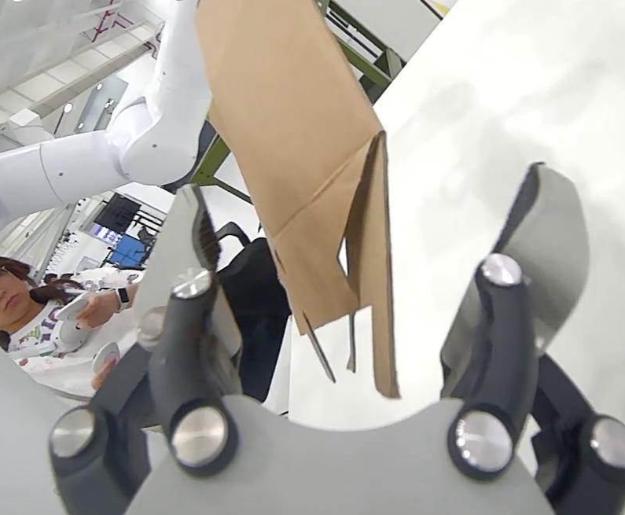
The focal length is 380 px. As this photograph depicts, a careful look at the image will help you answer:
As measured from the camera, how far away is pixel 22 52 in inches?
202.24

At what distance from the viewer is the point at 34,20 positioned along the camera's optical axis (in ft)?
16.459

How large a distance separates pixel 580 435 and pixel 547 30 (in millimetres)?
422

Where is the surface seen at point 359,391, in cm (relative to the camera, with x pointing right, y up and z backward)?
(4.9, -13.5, -41.3)

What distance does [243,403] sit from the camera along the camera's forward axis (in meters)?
0.071

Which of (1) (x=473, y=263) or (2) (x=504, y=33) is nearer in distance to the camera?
(1) (x=473, y=263)

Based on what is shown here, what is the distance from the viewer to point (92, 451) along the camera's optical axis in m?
0.072

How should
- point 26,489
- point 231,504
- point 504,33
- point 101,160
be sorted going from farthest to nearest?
point 101,160
point 26,489
point 504,33
point 231,504

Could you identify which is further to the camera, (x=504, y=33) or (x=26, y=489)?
(x=26, y=489)

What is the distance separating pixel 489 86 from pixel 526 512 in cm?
43.7

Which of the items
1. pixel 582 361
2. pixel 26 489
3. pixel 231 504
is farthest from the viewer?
pixel 26 489

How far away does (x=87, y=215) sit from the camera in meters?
5.483

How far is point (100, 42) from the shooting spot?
19.656ft

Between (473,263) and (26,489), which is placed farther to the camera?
(26,489)

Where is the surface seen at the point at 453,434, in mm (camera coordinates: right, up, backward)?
(22, -27, -61)

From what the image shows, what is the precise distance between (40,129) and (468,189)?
647.1 centimetres

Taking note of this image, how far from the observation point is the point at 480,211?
13.24 inches

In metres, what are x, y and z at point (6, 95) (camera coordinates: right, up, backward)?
(-4.322, 2.224, -5.182)

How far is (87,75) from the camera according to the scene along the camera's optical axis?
5709 mm

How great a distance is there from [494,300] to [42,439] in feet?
1.754

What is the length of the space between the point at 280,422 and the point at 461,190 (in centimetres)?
35.4

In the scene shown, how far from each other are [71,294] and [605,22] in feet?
4.093

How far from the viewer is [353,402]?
1.366 ft
